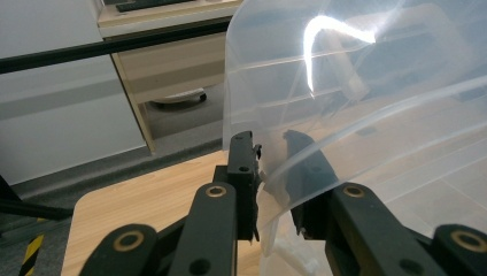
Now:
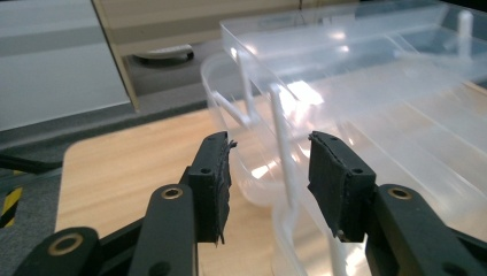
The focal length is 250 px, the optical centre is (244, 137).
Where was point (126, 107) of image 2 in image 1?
[143, 150]
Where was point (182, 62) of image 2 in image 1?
[195, 104]
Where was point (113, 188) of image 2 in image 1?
hidden
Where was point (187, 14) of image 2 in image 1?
[197, 61]
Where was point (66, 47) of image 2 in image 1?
[88, 100]
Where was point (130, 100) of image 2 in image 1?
[146, 144]
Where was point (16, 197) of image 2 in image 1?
[37, 244]
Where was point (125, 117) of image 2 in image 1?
[142, 160]
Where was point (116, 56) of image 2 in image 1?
[133, 104]
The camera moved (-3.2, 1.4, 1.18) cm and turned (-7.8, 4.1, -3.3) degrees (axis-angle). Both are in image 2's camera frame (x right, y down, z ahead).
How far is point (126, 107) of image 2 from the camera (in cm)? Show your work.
Same point in image 1: (143, 150)
Lens distortion: small
Corrected for the turn = (143, 150) rotated by (7.8, -4.1, 3.3) degrees = (121, 109)
Disparity in x = 121 - 126 = -5 px, too small to triangulate
Depth: about 138.0 cm
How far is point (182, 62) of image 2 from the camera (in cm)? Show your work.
Same point in image 1: (195, 104)
Lens distortion: small
Corrected for the turn = (195, 104) rotated by (7.8, -4.1, 3.3) degrees = (177, 64)
Disparity in x = 177 - 182 = -5 px, too small to triangulate
Depth: about 181.8 cm
